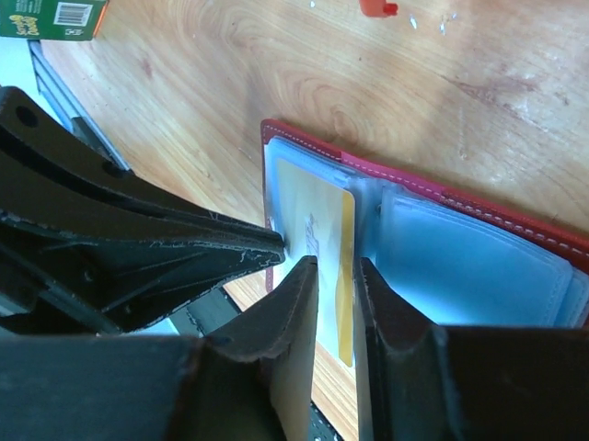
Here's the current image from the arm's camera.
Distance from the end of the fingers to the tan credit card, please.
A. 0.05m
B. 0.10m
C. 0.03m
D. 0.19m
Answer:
C.
